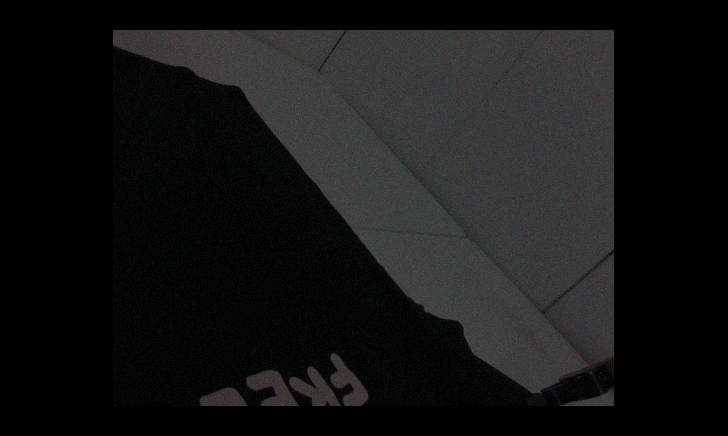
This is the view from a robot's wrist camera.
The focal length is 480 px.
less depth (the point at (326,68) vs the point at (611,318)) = the point at (611,318)
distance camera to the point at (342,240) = 57 cm
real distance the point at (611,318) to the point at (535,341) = 17 cm
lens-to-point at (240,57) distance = 87 cm
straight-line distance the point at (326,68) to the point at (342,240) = 73 cm
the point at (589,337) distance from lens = 84 cm
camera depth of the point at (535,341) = 75 cm
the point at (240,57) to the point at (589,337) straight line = 80 cm
